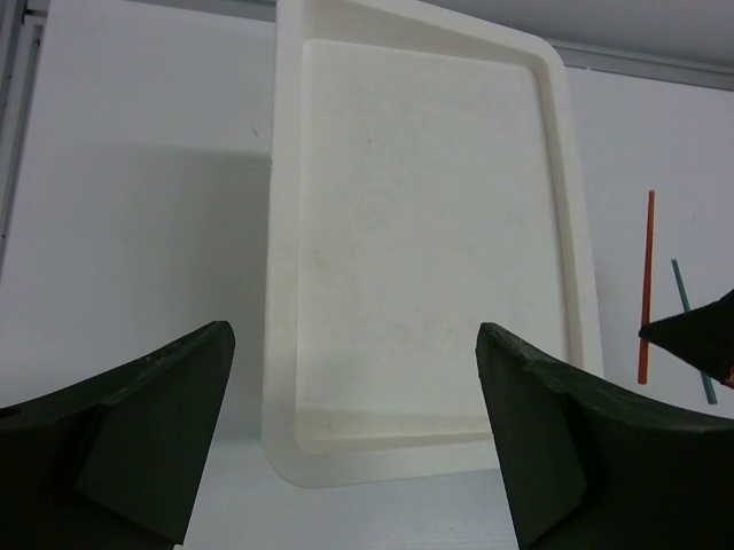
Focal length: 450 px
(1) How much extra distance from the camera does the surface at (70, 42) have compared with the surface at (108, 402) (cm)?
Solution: 41.9 cm
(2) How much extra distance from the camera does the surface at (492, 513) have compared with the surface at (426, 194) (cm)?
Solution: 21.2 cm
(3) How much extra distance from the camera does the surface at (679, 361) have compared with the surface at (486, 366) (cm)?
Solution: 42.3 cm
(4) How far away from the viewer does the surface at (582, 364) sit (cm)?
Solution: 25.6 cm
